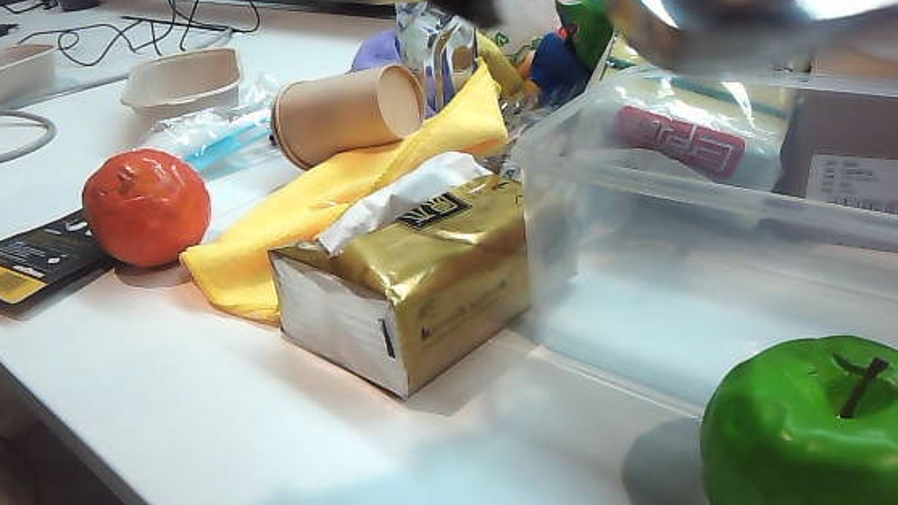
**Question:** Where, right or left, would the box at x=674, y=276 be in a left-right mirrored copy of the picture? Answer in JSON.
**Answer:** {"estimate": "left"}

**Question:** Does the part of the box at x=674, y=276 lie within pixel columns width / 2 to width? Answer in JSON.
**Answer:** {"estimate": "yes"}

